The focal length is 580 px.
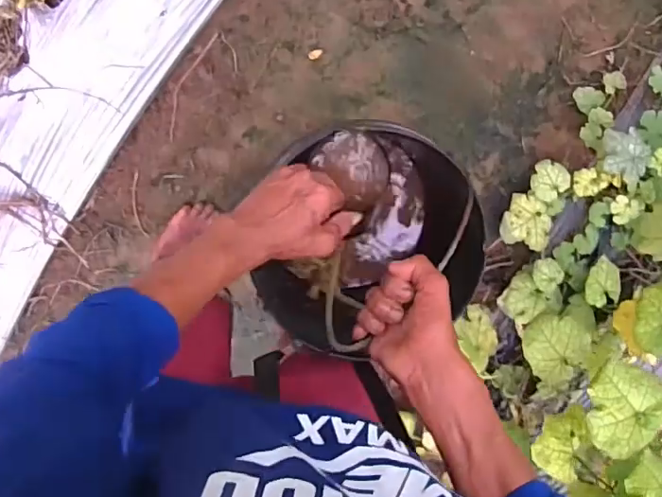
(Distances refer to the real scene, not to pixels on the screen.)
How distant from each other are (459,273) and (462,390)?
301mm

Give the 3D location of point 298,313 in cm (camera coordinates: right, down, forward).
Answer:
(-4.5, 8.8, 78.9)

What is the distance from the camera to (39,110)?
1015mm

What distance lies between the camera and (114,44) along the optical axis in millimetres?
1016

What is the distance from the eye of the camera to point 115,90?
1.055 metres

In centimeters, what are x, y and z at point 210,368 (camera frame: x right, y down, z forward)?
(-13.1, 13.1, 61.5)

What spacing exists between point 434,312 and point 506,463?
146 mm

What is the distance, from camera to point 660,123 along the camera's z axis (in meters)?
1.095

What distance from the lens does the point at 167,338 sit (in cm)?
44.6

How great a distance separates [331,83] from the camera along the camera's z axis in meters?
1.223

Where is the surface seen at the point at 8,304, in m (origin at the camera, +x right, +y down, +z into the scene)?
(-0.725, 0.135, 1.162)

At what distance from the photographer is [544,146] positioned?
1234 mm

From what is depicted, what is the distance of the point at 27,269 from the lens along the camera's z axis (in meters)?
1.147

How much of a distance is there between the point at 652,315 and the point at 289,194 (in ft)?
2.524

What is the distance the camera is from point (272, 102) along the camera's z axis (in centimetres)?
119.9
